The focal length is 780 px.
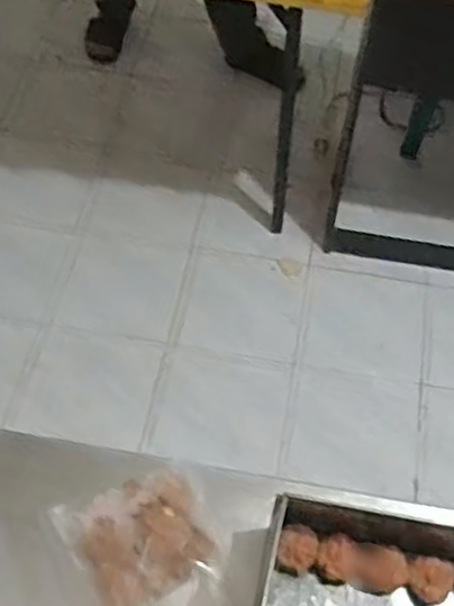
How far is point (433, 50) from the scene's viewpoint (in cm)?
214.0

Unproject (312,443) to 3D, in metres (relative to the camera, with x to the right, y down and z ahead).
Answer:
(0.196, 0.320, 1.739)

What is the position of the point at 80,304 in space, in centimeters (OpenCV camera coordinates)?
(-35.5, 0.5, 191.8)

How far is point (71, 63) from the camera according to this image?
2577 mm

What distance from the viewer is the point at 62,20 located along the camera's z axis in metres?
2.52

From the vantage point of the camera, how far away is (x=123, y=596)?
2.168ft

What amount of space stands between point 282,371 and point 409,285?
1.287 ft

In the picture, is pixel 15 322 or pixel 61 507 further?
pixel 15 322

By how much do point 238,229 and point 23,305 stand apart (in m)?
0.57

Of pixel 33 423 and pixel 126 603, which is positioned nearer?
pixel 126 603

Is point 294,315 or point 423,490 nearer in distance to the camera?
point 423,490

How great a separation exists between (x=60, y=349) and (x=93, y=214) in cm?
40.0

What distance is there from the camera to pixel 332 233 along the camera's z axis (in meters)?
2.00

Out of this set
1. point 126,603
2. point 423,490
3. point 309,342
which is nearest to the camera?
point 126,603

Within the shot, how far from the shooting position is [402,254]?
6.625ft

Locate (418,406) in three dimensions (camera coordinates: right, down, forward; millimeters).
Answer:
(439, 237, 1744)

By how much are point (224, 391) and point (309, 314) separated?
1.037 ft

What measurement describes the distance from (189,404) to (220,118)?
111.8 centimetres

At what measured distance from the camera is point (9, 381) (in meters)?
1.75

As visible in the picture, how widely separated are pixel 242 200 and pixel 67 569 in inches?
62.33

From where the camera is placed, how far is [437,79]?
2.18 metres

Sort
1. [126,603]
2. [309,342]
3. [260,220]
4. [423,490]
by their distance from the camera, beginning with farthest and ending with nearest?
[260,220] → [309,342] → [423,490] → [126,603]

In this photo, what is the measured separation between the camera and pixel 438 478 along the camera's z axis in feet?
5.36
